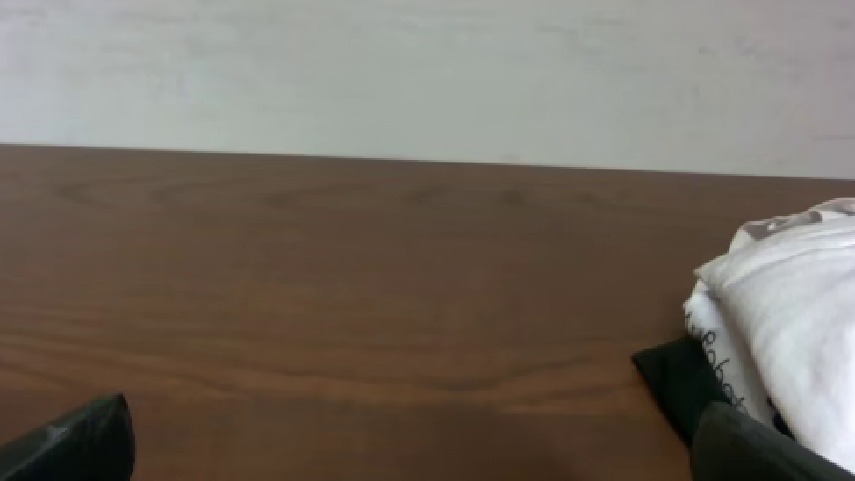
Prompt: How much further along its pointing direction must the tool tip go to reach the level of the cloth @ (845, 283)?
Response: ~14.0 centimetres.

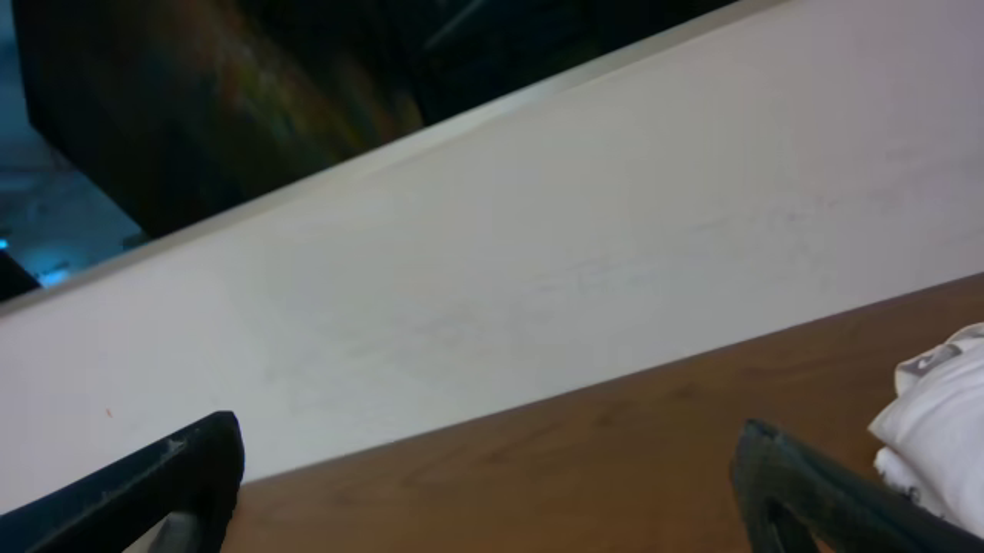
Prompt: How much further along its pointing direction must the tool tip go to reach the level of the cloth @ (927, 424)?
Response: ~12.9 centimetres.

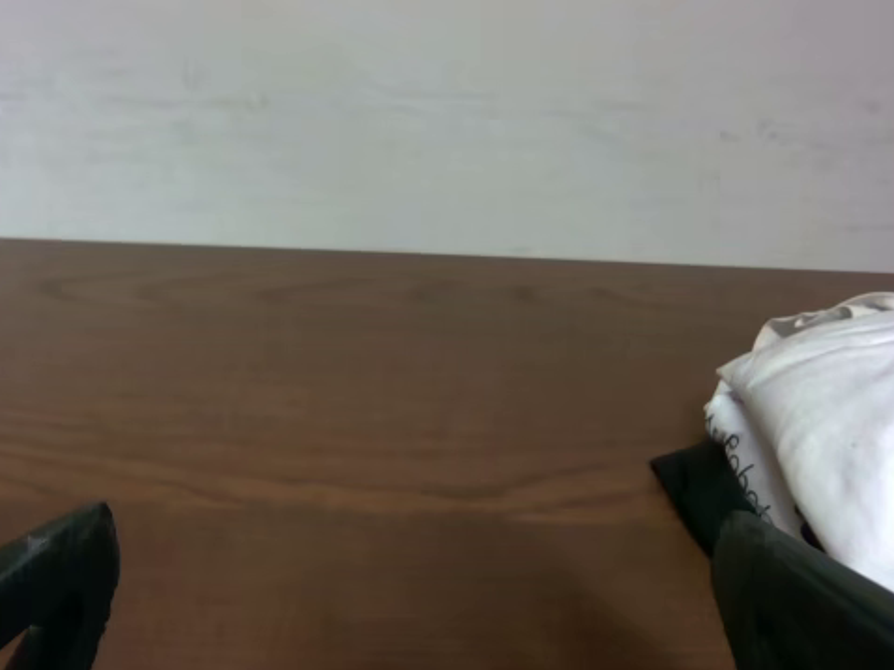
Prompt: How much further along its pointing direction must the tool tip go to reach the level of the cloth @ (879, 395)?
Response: ~13.3 centimetres.

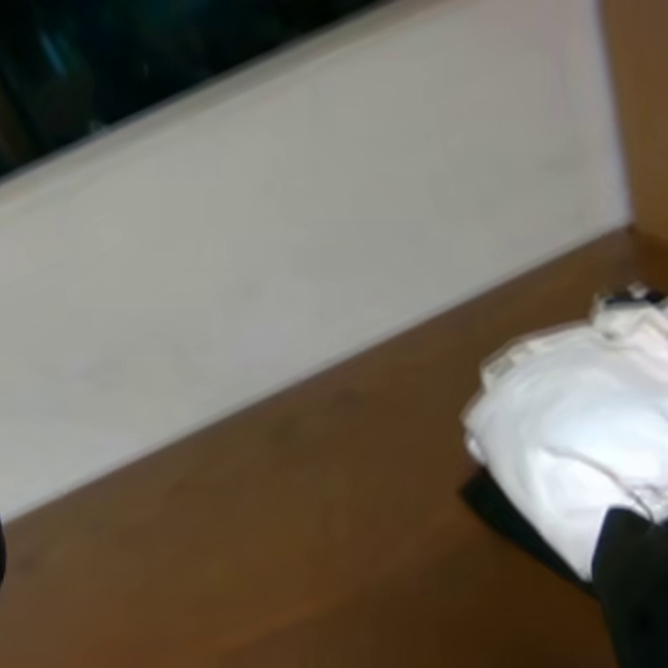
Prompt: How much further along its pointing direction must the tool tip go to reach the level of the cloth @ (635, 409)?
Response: ~25.7 centimetres.

